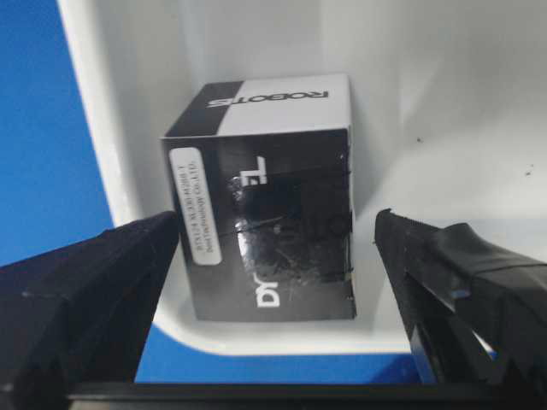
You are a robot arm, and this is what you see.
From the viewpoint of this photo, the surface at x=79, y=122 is 0.196 meters away.
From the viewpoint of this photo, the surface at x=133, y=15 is 0.165 meters away.
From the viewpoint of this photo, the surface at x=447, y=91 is 0.179 meters away.
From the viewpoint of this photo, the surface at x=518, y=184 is 0.190 meters away.
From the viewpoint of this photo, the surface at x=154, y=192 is 0.173 meters away.
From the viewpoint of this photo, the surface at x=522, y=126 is 0.182 meters away.
